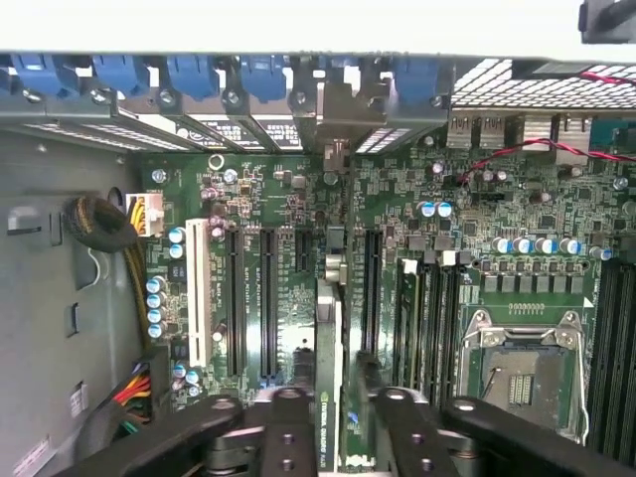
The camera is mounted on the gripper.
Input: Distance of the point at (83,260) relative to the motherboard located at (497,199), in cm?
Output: around 22.0 centimetres
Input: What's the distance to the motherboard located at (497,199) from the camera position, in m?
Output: around 0.221 metres
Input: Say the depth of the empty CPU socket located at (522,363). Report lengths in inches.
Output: around 9.5 inches
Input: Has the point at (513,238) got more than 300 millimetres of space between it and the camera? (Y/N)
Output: N
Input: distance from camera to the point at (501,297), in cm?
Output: around 23.7 centimetres
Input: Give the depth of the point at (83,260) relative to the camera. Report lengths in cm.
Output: around 18.7 centimetres
